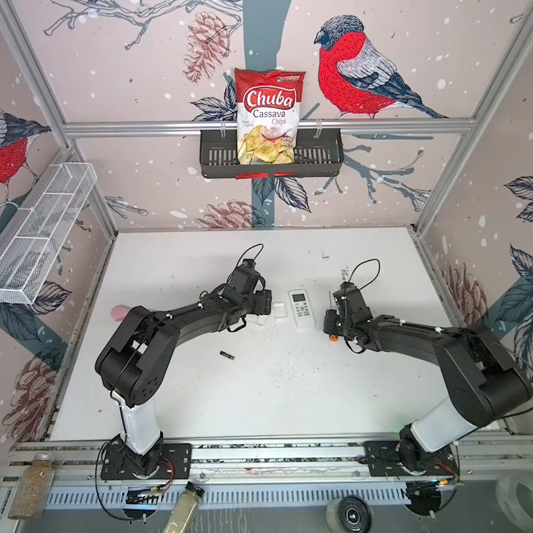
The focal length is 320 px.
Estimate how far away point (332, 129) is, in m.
0.941
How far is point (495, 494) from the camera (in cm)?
70.7
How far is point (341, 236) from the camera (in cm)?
128.7
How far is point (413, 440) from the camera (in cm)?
65.4
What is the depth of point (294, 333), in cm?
95.8
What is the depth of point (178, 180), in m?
1.125
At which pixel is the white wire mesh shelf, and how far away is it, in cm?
(35, 237), 78.5 cm
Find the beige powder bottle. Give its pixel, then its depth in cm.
(182, 516), 65.0 cm
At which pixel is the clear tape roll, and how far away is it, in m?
(527, 501), 0.712 m
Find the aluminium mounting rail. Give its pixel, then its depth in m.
(284, 460), 0.758 m
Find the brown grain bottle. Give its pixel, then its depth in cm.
(28, 502), 66.5 cm
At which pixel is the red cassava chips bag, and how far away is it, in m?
(268, 101), 0.842 m
